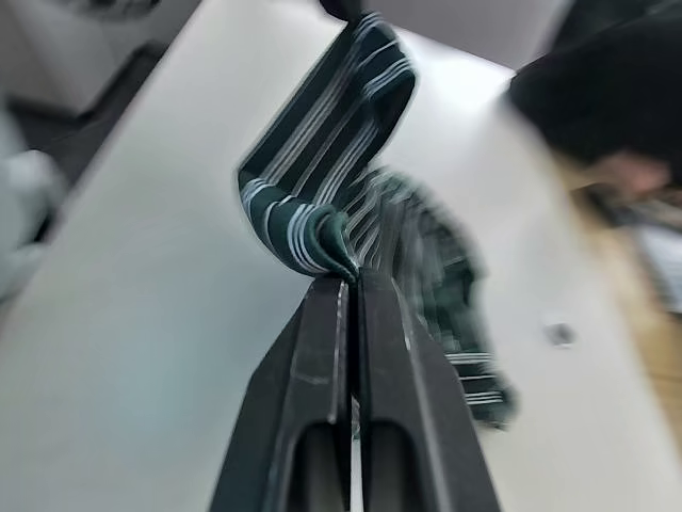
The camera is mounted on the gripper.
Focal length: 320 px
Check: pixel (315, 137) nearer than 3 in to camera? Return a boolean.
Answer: false
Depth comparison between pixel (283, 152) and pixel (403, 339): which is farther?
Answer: pixel (283, 152)
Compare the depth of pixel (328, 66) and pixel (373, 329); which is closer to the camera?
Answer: pixel (373, 329)
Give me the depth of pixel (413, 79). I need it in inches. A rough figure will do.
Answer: 6 in
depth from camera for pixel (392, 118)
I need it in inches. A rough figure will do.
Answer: 6 in
